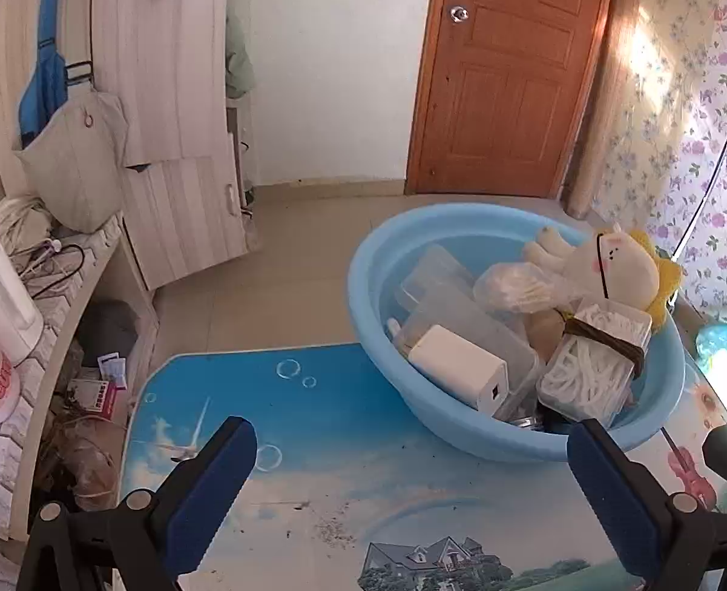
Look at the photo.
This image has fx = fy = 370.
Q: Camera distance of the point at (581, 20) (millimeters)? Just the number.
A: 1158
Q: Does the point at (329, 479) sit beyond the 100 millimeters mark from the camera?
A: yes
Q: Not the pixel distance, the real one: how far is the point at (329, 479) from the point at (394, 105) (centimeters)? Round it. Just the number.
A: 154
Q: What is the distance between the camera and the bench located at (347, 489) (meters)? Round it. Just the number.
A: 0.22
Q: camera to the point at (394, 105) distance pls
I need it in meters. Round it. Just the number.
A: 1.44
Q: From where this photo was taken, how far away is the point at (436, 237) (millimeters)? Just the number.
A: 323
